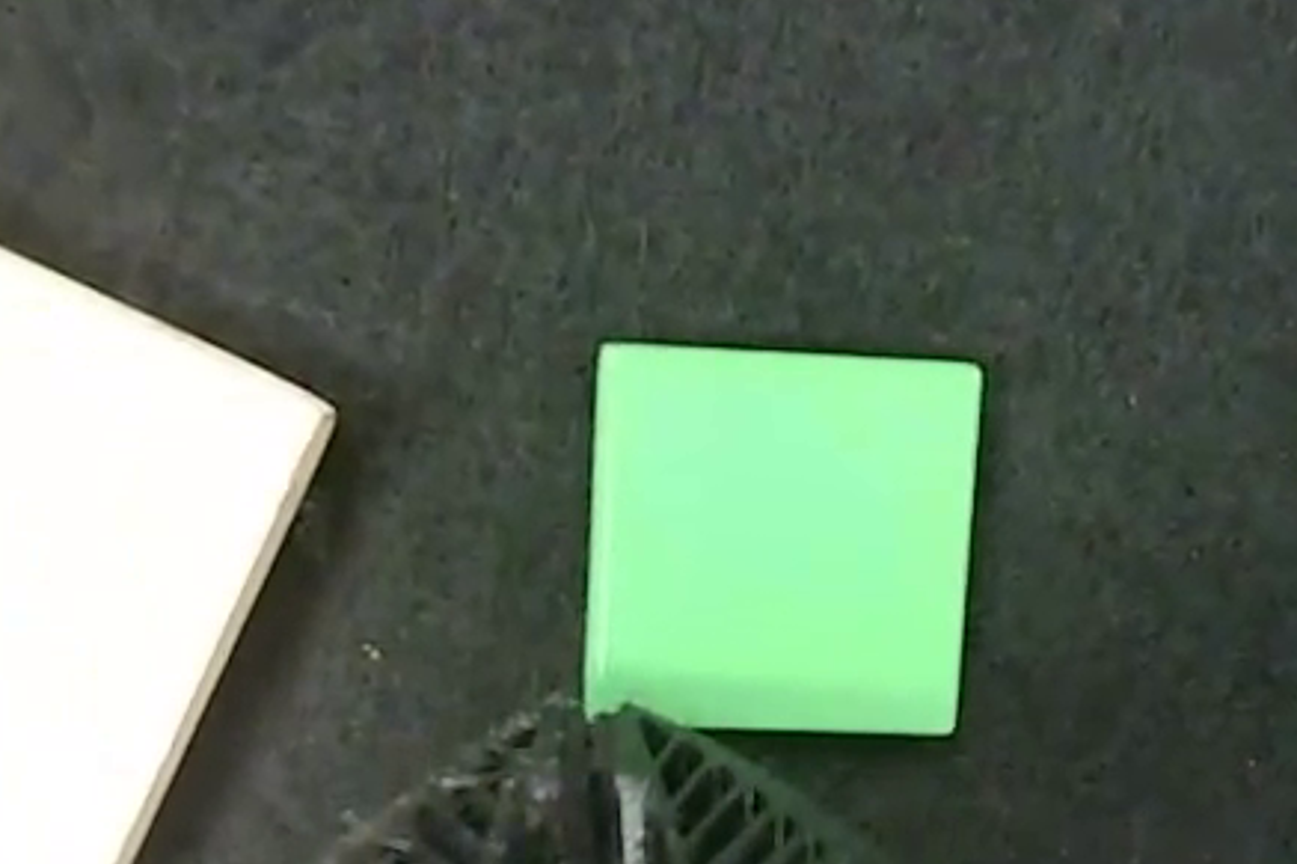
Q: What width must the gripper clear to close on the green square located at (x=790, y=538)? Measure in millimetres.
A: approx. 36 mm
